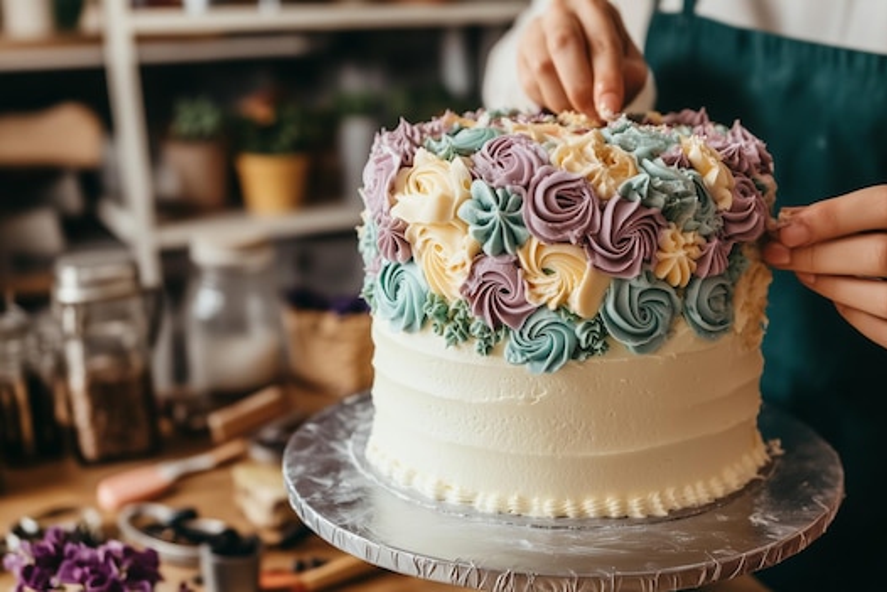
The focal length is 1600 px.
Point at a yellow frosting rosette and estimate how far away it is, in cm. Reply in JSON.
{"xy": [562, 277], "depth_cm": 75.7}
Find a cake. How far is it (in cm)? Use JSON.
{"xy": [565, 312], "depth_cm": 76.2}
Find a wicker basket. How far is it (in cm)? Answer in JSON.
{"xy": [331, 349], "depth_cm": 118.6}
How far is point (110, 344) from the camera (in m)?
1.06
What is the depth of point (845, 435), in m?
0.98
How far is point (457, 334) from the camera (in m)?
0.78
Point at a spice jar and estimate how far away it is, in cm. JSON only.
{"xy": [105, 356], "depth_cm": 106.0}
